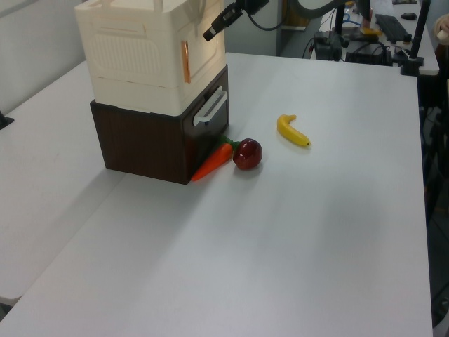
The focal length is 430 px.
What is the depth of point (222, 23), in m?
0.983
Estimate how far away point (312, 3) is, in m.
0.830
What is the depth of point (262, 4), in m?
0.969
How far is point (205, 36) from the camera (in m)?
1.052
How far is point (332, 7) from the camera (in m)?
0.836
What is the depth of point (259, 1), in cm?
96.0
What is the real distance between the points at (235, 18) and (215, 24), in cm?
5.0
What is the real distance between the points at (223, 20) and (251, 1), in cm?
7.4
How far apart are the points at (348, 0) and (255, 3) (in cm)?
22.3
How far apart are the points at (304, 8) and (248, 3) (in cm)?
16.6
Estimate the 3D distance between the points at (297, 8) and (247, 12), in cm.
15.9
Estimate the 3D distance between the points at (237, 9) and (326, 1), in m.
0.226
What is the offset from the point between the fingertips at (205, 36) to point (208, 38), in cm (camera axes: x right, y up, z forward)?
0.8, -0.8, -1.5
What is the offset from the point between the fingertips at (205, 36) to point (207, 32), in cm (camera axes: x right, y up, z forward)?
0.4, 0.4, -2.1
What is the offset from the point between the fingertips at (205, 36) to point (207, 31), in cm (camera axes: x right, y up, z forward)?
0.4, 0.5, -2.2
